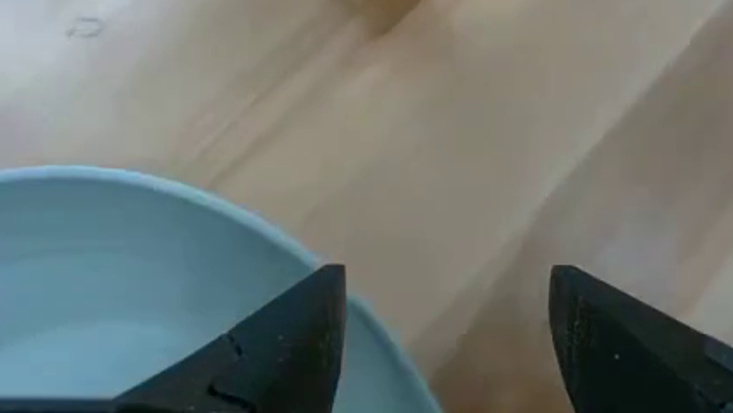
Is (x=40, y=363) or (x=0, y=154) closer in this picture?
(x=40, y=363)

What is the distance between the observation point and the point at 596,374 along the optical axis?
8.3cm

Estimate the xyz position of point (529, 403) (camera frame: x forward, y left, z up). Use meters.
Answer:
(0.131, -0.039, -0.047)

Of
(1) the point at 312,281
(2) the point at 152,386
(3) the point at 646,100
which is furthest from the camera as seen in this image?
(3) the point at 646,100

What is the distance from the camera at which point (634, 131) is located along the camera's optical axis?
0.149 metres

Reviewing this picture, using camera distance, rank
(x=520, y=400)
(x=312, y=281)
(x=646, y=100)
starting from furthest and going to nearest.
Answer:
(x=646, y=100) → (x=520, y=400) → (x=312, y=281)

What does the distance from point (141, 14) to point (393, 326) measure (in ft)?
0.399

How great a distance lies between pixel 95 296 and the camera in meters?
0.140

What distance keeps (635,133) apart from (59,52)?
17.1 centimetres

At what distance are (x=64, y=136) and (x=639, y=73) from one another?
16.6 cm

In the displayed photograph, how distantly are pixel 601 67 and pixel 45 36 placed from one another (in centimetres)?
16.7

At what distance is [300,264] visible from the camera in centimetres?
12.9

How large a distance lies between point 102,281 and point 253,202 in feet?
0.134

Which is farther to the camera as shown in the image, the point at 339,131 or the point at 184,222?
the point at 339,131

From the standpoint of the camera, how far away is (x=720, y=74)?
15.3 centimetres

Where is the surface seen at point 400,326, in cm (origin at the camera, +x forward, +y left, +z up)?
(13.9, -0.9, -3.0)

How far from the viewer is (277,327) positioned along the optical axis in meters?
0.077

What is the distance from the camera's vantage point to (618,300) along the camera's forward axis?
0.085m

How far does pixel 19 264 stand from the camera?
13.9 centimetres

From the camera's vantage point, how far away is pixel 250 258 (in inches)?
5.21

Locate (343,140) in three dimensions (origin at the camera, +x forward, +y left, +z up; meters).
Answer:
(0.156, 0.006, 0.019)

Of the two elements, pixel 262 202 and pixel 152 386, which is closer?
pixel 152 386
